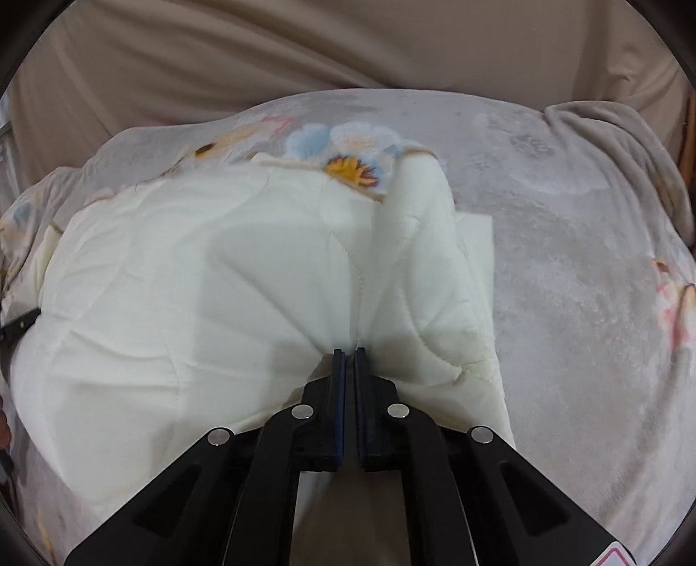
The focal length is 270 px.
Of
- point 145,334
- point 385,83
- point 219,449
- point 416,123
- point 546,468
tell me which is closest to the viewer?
point 219,449

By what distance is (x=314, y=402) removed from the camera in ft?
0.294

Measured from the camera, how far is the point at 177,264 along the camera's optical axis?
0.163 m

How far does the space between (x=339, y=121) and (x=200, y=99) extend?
0.983ft

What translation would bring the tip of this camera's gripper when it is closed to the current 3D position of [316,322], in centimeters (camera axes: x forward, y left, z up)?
(1.9, 1.9, 2.0)

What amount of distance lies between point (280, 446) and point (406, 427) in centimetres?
3.7

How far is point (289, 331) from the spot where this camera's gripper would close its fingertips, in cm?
4.2

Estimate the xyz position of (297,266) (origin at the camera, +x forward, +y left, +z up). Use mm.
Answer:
(159, 31, 16)

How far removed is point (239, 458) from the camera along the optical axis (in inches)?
2.56

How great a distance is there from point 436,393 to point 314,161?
0.777 ft

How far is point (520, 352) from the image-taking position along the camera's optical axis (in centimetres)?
13.8

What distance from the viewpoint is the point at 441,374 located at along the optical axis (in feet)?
0.371

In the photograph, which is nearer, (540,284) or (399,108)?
(540,284)

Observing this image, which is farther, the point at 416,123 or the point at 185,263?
the point at 416,123

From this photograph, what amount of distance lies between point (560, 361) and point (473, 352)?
81 mm

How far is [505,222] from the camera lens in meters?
0.193

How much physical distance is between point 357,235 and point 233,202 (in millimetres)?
97

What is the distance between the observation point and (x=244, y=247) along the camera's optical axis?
163 millimetres

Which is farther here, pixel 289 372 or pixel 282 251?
pixel 282 251

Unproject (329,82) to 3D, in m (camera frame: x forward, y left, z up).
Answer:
(0.333, 0.031, 0.337)

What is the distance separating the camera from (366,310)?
5.68 inches

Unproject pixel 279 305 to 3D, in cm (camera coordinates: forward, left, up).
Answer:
(15.2, 4.0, -0.7)

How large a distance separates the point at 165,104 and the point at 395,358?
58.5cm

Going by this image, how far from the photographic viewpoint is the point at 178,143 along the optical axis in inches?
14.25

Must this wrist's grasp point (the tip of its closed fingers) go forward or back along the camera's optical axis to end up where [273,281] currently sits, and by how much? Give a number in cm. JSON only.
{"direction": "forward", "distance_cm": 2.6}

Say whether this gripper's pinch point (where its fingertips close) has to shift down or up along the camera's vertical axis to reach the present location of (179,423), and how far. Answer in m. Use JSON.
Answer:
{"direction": "down", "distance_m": 0.041}

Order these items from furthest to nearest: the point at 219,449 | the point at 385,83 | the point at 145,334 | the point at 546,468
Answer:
the point at 385,83 → the point at 145,334 → the point at 546,468 → the point at 219,449
